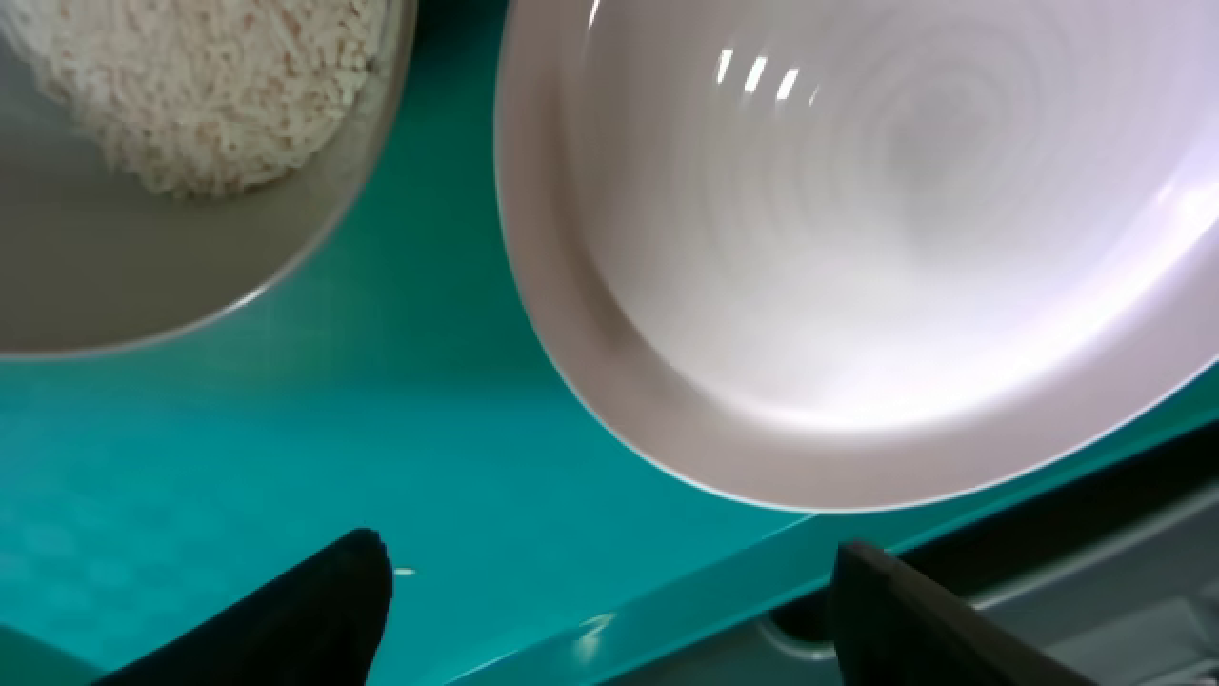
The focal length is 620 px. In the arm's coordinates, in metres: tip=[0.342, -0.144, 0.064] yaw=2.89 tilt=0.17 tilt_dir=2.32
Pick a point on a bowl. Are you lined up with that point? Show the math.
Bowl: pixel (128, 263)
Going straight down, the gripper lands at: (578, 395)
Offset right in the image ≈ -0.075 m
Offset up in the image ≈ 0.035 m
Image right, in the arm's axes = (cos(yaw), sin(yaw)) = (cos(2.89), sin(2.89)) = (-0.969, 0.249)
Image up, in the arm's axes = (-sin(yaw), cos(yaw)) = (-0.249, -0.969)
Move = offset right · image right + offset up · image up = -0.075 · (-0.969, 0.249) + 0.035 · (-0.249, -0.969) = (0.064, -0.053) m
New position = tip + move = (0.342, -0.144) + (0.064, -0.053) = (0.406, -0.197) m
Length of the move = √(0.064² + (-0.053)²) = 0.083 m
Lined up (within 0.02 m)? 0.083 ≥ 0.02, so no
